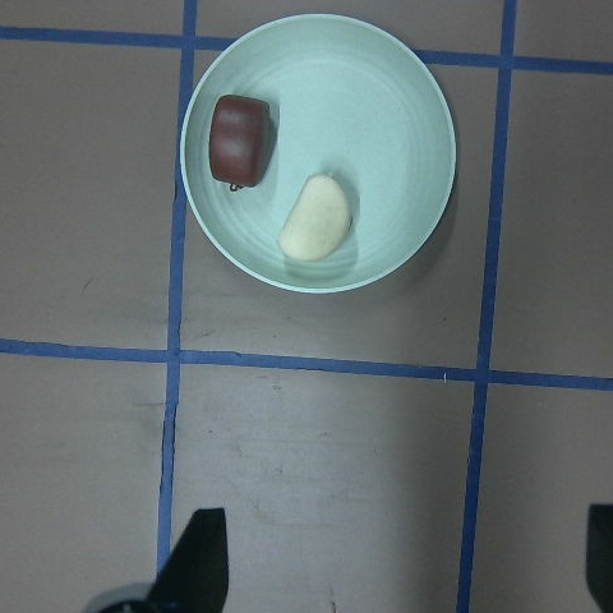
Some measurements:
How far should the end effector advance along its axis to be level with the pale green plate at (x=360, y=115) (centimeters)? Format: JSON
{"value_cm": 30.7}
